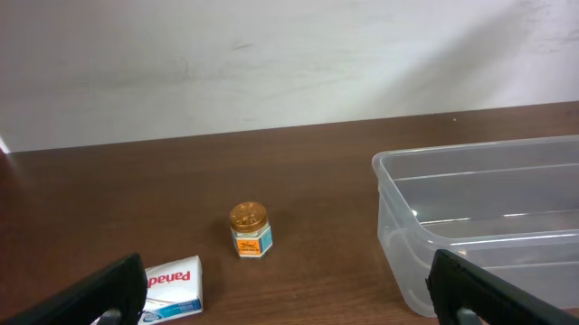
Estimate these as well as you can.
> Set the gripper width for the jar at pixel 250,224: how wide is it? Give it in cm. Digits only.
3.8
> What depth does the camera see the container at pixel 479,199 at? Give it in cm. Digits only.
32.6
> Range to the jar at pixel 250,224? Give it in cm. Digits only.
29.2
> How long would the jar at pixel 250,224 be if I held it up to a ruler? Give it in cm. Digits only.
5.9
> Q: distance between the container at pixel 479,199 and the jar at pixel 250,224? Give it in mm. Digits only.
255
